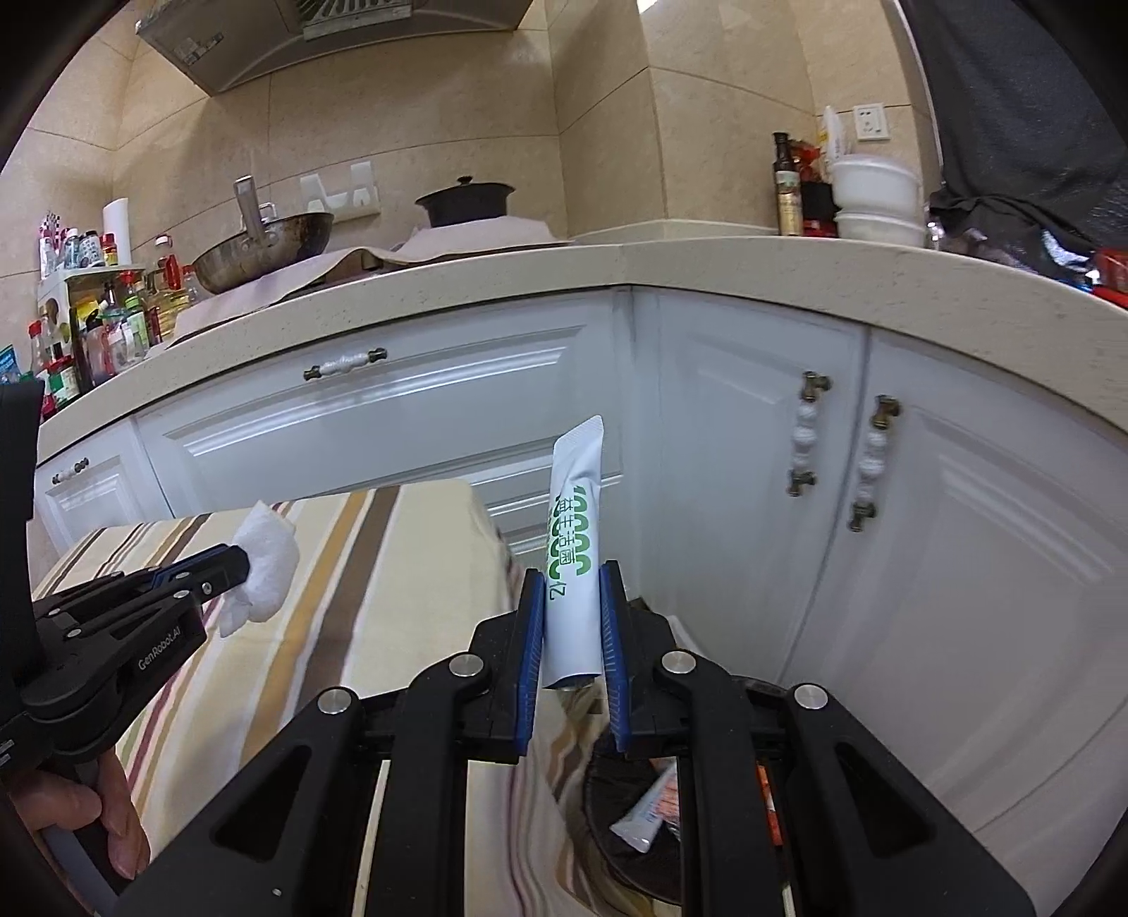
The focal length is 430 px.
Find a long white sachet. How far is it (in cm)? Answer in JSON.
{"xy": [575, 537], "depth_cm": 12.8}
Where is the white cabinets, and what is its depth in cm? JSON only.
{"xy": [394, 424], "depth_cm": 57.7}
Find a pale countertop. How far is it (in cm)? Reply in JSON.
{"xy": [706, 265], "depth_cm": 40.4}
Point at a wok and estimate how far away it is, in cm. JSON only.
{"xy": [264, 247], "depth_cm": 53.0}
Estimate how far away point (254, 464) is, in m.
0.52
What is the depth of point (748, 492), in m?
0.48
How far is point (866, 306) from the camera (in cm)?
24.0
